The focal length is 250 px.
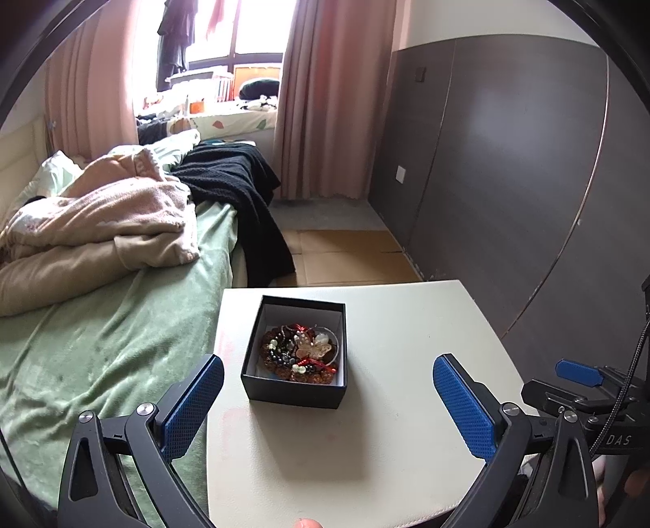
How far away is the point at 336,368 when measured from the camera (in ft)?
0.918

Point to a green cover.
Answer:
(102, 345)

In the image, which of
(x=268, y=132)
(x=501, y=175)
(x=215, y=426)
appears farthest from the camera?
(x=268, y=132)

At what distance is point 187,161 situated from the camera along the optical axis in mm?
891

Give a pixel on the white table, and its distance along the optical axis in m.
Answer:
(406, 345), 0.332 m

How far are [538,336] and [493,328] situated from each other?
192mm

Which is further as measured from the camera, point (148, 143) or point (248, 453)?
point (148, 143)

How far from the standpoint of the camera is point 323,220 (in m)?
1.496

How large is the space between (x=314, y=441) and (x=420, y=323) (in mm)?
236

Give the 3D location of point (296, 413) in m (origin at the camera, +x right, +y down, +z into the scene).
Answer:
(-0.033, 0.144, 0.247)

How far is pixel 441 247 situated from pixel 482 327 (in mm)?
714

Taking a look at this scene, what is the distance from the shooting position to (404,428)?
0.240 meters

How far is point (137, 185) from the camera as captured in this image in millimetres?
399

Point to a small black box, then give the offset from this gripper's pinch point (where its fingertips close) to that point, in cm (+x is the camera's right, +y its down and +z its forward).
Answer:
(293, 388), offset (-3.2, 6.7, 9.3)

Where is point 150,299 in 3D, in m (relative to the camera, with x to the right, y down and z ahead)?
(-0.289, 0.029, 0.334)

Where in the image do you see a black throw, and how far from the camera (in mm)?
[244, 183], 707 mm

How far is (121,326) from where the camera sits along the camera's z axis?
28.3cm

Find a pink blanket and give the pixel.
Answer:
(102, 219)

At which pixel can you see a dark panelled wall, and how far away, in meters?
(508, 183), 0.594 meters

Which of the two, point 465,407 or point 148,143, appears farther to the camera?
point 148,143

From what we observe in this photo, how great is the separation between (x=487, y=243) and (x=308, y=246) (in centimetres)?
85.0

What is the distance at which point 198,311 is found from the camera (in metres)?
0.337

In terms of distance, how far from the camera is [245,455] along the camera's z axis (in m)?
0.199
